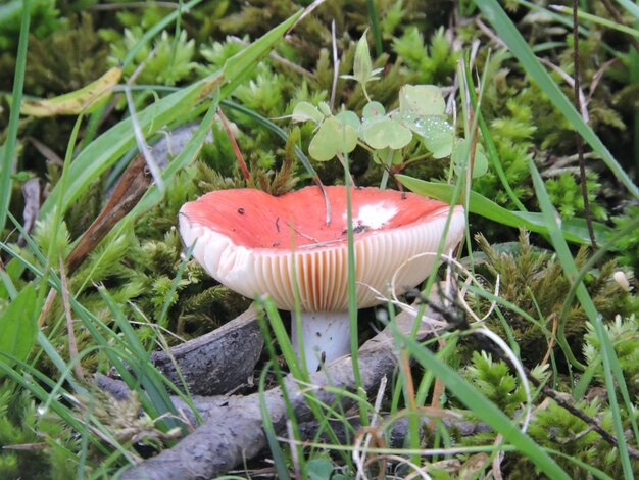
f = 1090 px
Judging from the image, the mushroom located at 317,250 is about 2 inches long.
In this image, the depth of the mushroom located at 317,250 is roughly 9 inches.
